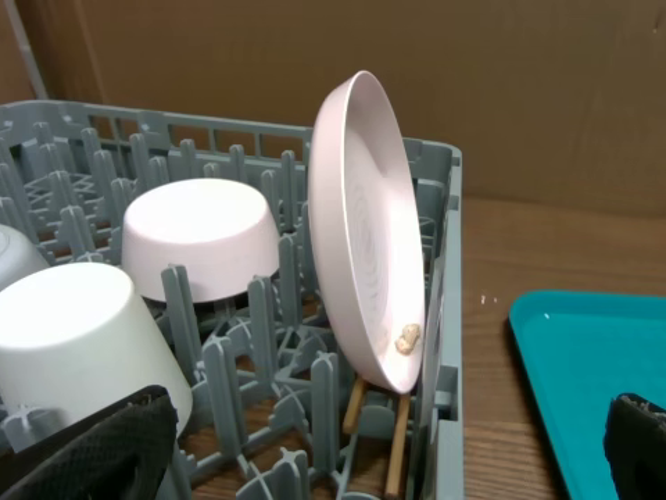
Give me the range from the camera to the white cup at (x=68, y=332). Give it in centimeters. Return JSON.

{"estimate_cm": 17.6}

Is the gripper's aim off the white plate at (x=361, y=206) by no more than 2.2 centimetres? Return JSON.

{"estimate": false}

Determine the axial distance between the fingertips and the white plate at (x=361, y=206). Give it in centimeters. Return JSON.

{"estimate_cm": 21.4}

